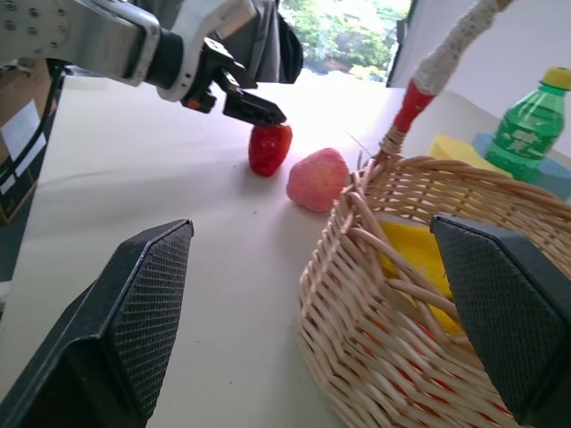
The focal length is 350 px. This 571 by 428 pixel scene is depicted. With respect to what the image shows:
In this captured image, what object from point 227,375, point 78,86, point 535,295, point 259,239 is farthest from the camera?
point 78,86

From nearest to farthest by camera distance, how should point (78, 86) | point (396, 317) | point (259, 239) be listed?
point (396, 317), point (259, 239), point (78, 86)

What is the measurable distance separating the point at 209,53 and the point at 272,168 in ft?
0.444

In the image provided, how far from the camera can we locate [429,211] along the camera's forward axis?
309 millimetres

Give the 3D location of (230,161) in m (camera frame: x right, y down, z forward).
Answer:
(-0.058, -0.062, 0.417)

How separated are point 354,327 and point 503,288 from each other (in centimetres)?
11.0

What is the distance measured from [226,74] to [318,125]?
240 millimetres

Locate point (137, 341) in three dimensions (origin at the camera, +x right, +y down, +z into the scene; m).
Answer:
(-0.026, 0.024, 0.065)

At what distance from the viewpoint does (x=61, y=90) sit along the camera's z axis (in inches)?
19.40

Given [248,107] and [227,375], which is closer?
[227,375]

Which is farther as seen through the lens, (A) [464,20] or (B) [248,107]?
(B) [248,107]

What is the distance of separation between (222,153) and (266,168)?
6.6 cm

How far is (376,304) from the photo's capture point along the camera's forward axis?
0.524 feet

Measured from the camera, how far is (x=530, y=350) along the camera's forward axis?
0.063 metres

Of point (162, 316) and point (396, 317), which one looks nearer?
point (162, 316)

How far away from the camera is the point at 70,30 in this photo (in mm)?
258

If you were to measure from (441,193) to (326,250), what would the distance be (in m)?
0.146

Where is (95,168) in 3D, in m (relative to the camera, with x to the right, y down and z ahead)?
(-0.189, -0.046, 0.359)

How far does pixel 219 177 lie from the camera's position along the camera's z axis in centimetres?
38.8

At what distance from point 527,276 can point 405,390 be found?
0.377 ft

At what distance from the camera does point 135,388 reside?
0.064 metres

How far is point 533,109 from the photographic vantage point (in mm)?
402

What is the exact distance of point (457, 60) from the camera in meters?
0.199
